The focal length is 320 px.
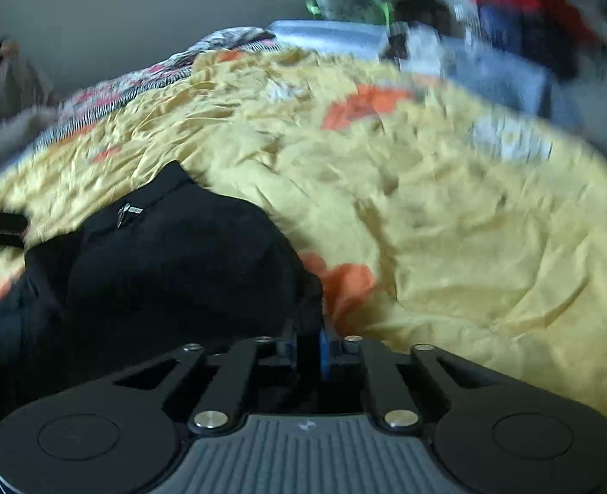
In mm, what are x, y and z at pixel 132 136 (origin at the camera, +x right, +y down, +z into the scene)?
(-316, -204, 520)

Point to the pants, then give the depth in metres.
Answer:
(172, 261), 0.224 metres

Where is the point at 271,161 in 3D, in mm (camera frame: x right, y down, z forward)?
(-36, -95, 357)

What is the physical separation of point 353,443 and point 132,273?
220 millimetres

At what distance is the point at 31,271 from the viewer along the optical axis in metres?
0.228

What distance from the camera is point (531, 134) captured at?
1.142 ft

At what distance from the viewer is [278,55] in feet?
2.237

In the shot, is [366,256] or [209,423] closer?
[209,423]

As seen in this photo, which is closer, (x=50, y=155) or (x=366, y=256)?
(x=366, y=256)

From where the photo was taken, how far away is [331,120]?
418mm

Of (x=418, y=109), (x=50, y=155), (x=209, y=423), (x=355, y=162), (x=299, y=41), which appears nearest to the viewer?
(x=209, y=423)

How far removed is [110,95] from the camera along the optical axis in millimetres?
995

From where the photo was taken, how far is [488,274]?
20.7 cm

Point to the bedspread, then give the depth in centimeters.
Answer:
(463, 239), 23.5 centimeters

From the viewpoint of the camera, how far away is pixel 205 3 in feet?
5.386

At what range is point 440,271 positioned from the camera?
0.711ft

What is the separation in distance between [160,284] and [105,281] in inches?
2.03

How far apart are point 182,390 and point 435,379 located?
0.059 m

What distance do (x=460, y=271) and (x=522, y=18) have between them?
1552 millimetres
